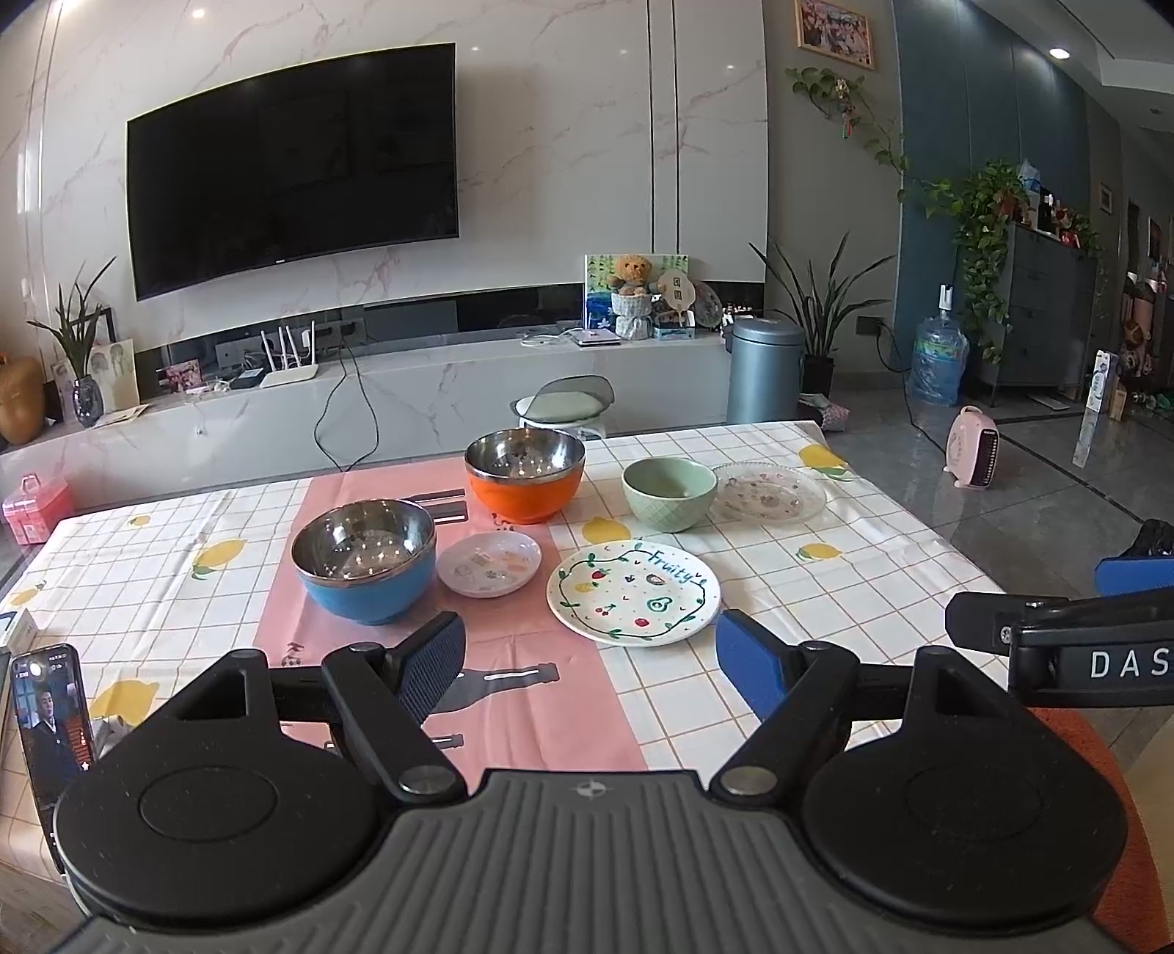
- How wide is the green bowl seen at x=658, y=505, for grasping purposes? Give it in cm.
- 8.6 cm.
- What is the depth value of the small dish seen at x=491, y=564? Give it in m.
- 0.487 m.
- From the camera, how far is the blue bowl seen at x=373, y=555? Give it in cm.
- 43.8 cm.
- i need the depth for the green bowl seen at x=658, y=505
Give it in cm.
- 49.3 cm.
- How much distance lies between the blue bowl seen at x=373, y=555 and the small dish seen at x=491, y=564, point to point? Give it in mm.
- 108 mm.
